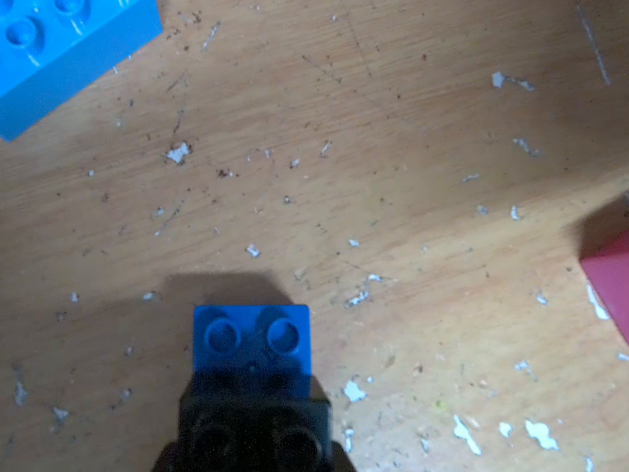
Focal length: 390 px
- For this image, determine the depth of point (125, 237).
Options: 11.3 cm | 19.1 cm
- 11.3 cm
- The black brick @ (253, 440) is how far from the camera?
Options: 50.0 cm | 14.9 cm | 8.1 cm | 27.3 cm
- 8.1 cm
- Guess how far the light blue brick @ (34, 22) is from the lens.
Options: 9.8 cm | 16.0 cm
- 9.8 cm
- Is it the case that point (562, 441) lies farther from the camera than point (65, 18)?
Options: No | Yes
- Yes
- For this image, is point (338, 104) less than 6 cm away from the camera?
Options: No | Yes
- No
